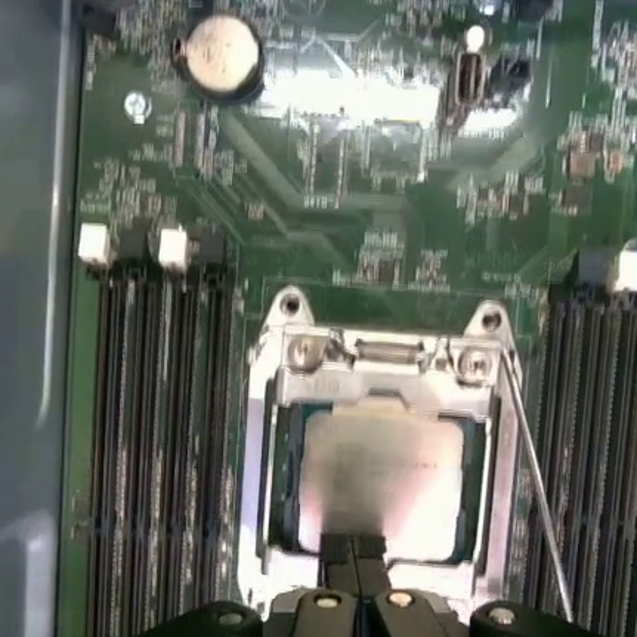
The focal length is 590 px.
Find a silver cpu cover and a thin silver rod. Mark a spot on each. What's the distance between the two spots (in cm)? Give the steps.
Silver cpu cover: pixel (399, 404), depth ≈ 15.7 cm
Thin silver rod: pixel (507, 356), depth ≈ 16.1 cm
Gap across the image ≈ 3.3 cm
Depth gap = 16.1 - 15.7 = 0.4 cm
Distance = √(gap across the image² + depth gap²) = √(3.3² + 0.4²) = 3.3 cm
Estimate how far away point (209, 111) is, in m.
0.162
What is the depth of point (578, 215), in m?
0.161
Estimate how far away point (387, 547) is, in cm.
15.9
